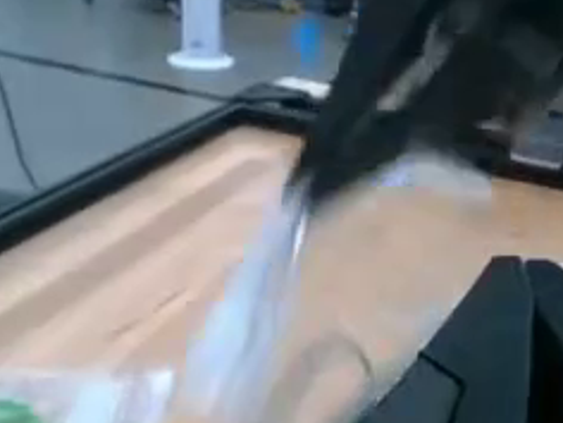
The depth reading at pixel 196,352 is 1.5 feet.
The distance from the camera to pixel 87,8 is 15.5 feet.
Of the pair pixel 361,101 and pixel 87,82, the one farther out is pixel 87,82.
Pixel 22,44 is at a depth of 13.0 feet.
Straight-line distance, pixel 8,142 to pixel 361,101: 9.1 feet.
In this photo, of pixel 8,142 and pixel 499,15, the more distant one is pixel 8,142.
